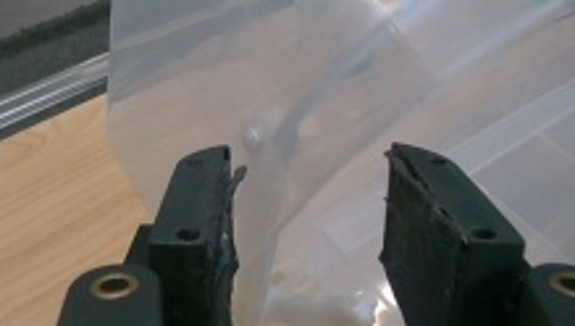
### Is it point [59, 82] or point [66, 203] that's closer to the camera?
point [66, 203]

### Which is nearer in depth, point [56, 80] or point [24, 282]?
point [24, 282]

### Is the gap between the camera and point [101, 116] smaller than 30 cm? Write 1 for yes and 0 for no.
0

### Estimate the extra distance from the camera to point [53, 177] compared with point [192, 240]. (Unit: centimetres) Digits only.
31.3

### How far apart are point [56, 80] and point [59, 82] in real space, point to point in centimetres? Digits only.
0.8

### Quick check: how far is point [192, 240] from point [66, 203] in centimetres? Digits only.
33.0

